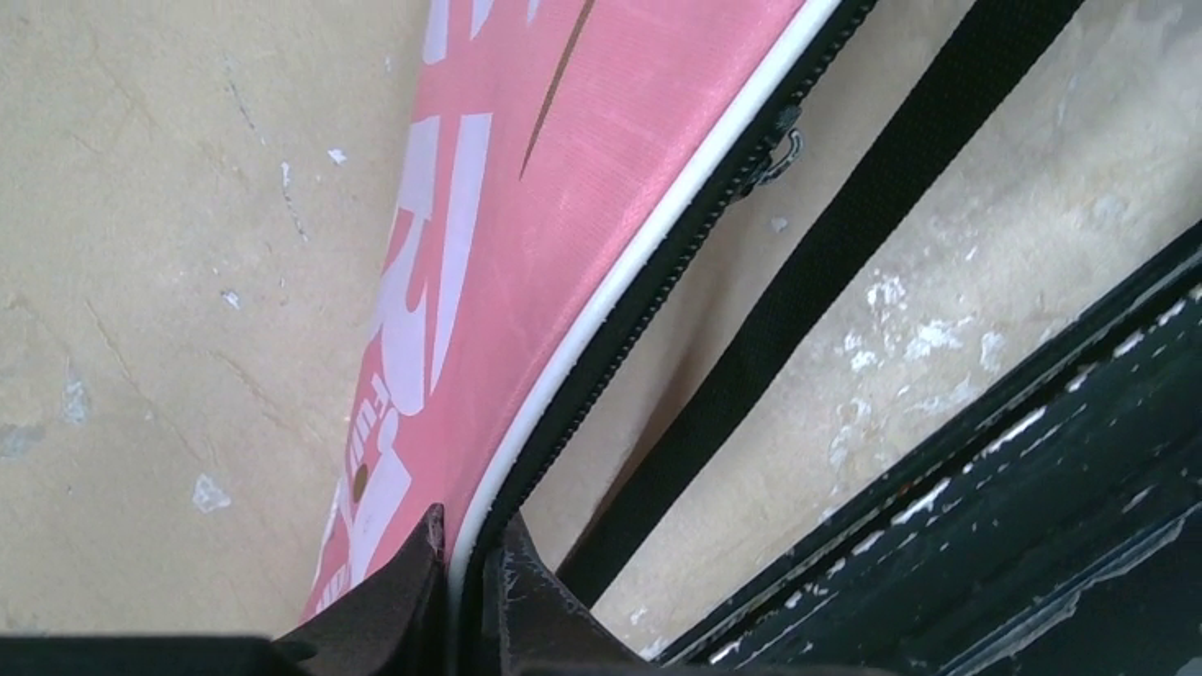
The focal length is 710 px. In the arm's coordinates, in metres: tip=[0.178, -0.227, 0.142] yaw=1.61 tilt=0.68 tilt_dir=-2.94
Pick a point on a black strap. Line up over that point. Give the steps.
Black strap: at (1006, 31)
Spot straight below the gripper: (539, 412)
Error right in the picture ≈ 0.154 m
Error up in the picture ≈ 0.133 m
Picture right, in the arm's axes = (cos(yaw), sin(yaw)) = (cos(1.61), sin(1.61)) = (-0.039, 0.999)
Picture up, in the arm's axes = (-sin(yaw), cos(yaw)) = (-0.999, -0.039)
Move = error right * picture right + error up * picture up = 0.154 * (-0.039, 0.999) + 0.133 * (-0.999, -0.039) = (-0.139, 0.149) m
Goal = tip + move = (0.178, -0.227) + (-0.139, 0.149) = (0.039, -0.078) m
Distance to move = sqrt((-0.139)^2 + 0.149^2) = 0.204 m
Lined up already (within 0.02 m)? 0.204 >= 0.02, so no
